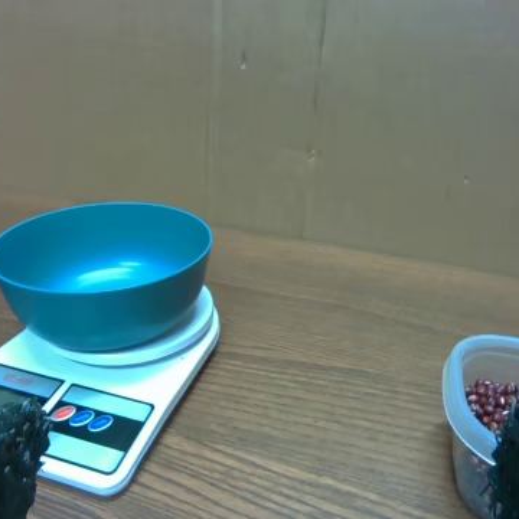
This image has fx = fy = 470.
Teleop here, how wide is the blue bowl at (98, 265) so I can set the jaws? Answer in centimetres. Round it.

14 centimetres

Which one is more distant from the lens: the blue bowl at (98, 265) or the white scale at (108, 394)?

the blue bowl

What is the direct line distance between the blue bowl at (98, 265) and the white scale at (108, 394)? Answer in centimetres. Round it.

15 centimetres

